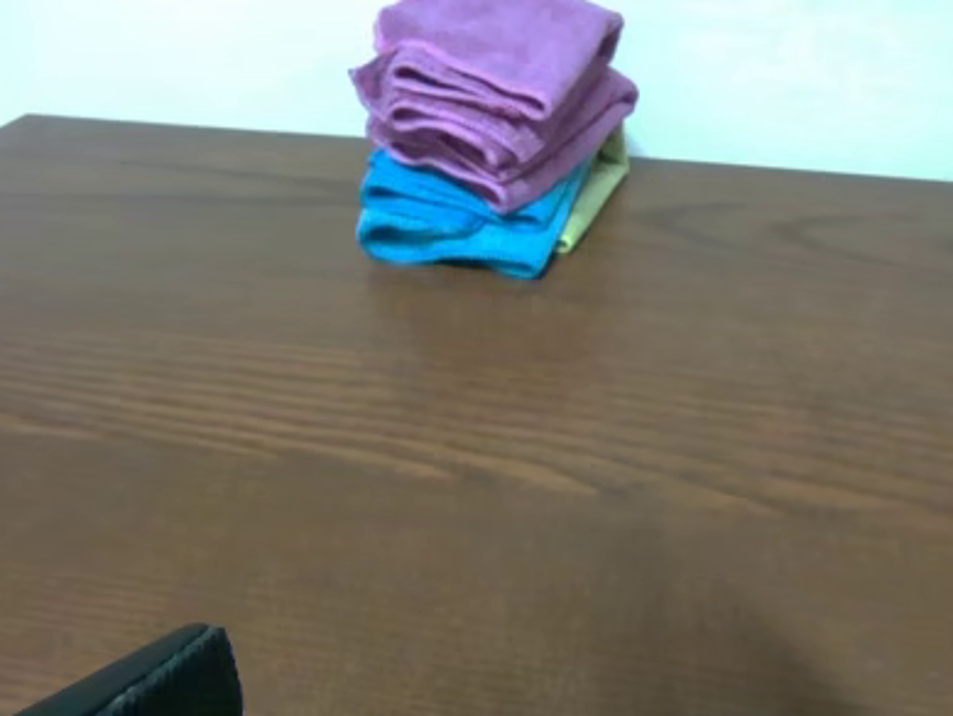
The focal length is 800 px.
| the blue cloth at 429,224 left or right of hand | left |
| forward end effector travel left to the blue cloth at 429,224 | 14.8 in |
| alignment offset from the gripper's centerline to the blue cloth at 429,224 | 3.7 in to the left; 1.7 in down |
